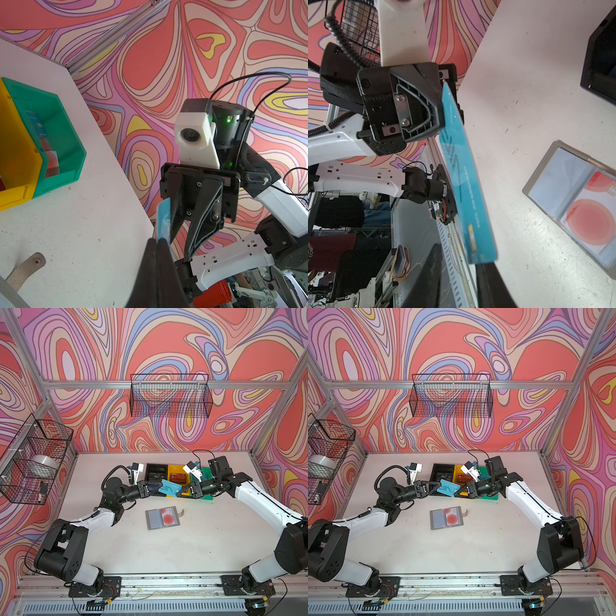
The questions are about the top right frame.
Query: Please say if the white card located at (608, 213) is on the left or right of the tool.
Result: Right, that's it.
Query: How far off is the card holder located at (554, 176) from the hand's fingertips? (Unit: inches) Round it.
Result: 10in.
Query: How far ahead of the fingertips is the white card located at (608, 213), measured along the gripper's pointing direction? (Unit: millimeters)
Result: Looks like 97mm.
